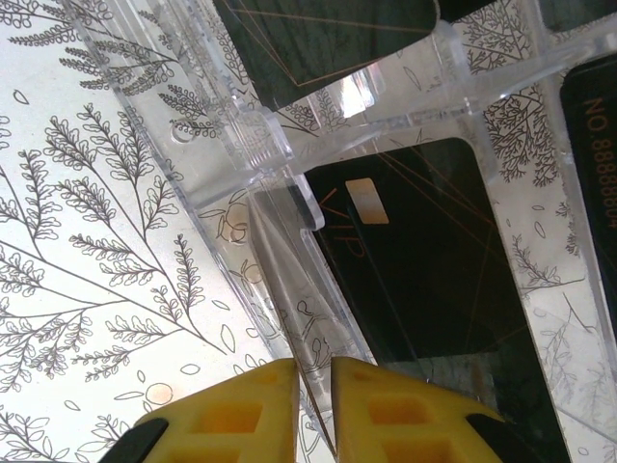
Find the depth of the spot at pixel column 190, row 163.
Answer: Approx. 117 mm
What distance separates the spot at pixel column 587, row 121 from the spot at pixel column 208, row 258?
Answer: Approx. 106 mm
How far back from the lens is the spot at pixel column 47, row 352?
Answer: Approx. 120 mm
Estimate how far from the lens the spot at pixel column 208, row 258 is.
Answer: Approx. 125 mm
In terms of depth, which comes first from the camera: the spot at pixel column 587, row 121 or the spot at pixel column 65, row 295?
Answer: The spot at pixel column 587, row 121
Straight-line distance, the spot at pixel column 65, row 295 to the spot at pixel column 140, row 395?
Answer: Approx. 43 mm
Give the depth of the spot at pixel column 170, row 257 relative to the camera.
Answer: Approx. 122 mm
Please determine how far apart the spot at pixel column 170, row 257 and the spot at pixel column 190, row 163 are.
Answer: Approx. 31 mm
